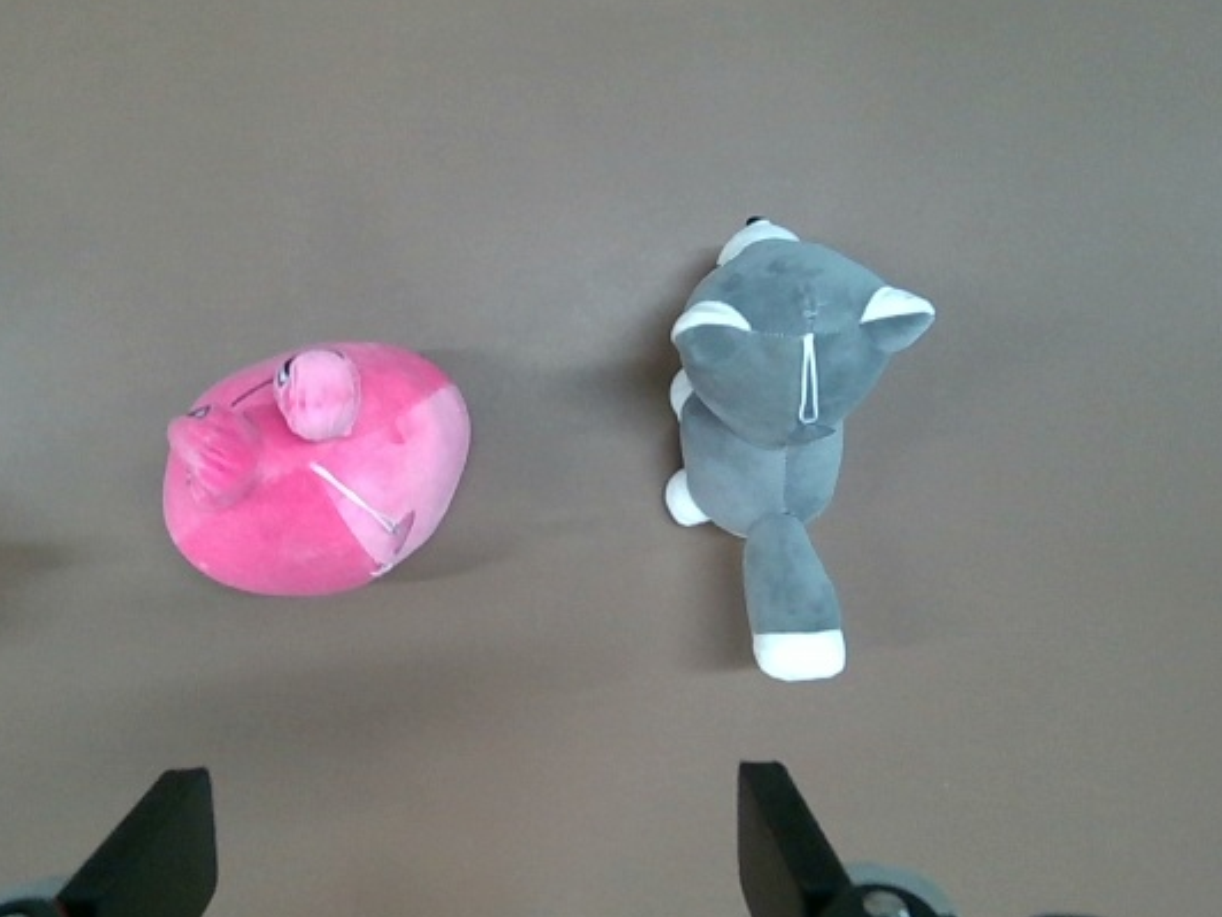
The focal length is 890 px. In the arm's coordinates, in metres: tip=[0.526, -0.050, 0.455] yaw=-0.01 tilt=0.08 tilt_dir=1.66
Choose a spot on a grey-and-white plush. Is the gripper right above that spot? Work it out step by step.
Grey-and-white plush: pixel (786, 407)
Going straight down, the gripper lands at: (520, 518)
Gap right in the picture ≈ 0.147 m
Gap up in the picture ≈ 0.072 m
Picture right, in the arm's axes = (cos(yaw), sin(yaw)) = (cos(-0.01), sin(-0.01)) = (1.000, -0.010)
Picture up, in the arm's axes = (-sin(yaw), cos(yaw)) = (0.010, 1.000)
Move = gap right * picture right + gap up * picture up = 0.147 * (1.000, -0.010) + 0.072 * (0.010, 1.000) = (0.148, 0.071) m
Goal = tip + move = (0.526, -0.050) + (0.148, 0.071) = (0.674, 0.021) m
Length of the move = sqrt(0.148^2 + 0.071^2) = 0.164 m
Lined up (within 0.02 m)? 0.164 >= 0.02, so no
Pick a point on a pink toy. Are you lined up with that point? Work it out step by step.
Pink toy: pixel (320, 472)
Going straight down, the gripper lands at: (520, 518)
Gap right in the picture ≈ -0.101 m
Gap up in the picture ≈ 0.041 m
Picture right, in the arm's axes = (cos(yaw), sin(yaw)) = (cos(-0.01), sin(-0.01)) = (1.000, -0.010)
Picture up, in the arm's axes = (-sin(yaw), cos(yaw)) = (0.010, 1.000)
Move = gap right * picture right + gap up * picture up = -0.101 * (1.000, -0.010) + 0.041 * (0.010, 1.000) = (-0.101, 0.042) m
Goal = tip + move = (0.526, -0.050) + (-0.101, 0.042) = (0.425, -0.008) m
Length of the move = sqrt((-0.101)^2 + 0.042^2) = 0.109 m
Lined up (within 0.02 m)? 0.109 >= 0.02, so no
